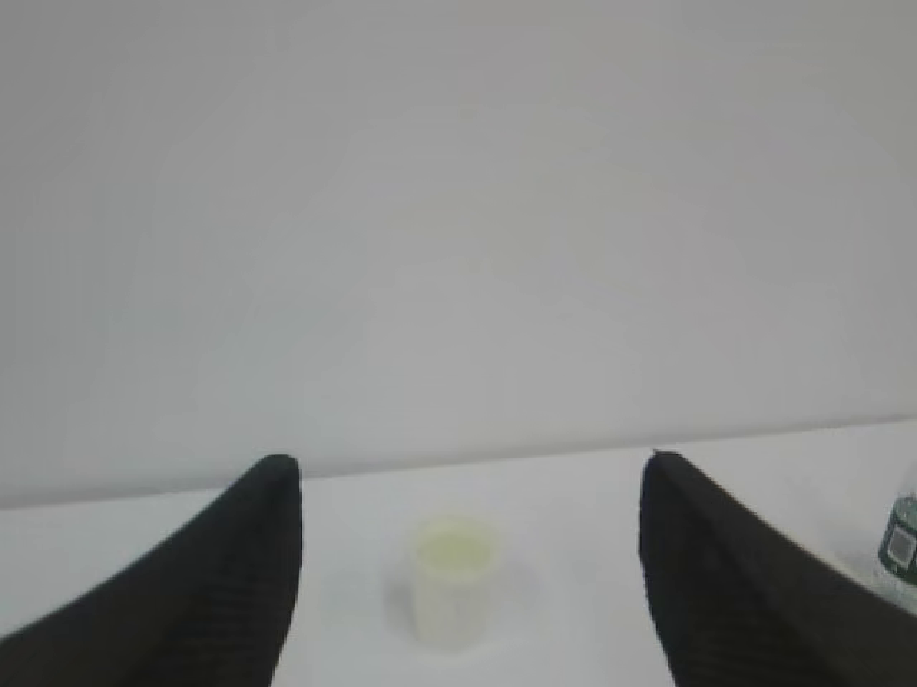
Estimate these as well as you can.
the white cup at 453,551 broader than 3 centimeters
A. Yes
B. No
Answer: A. Yes
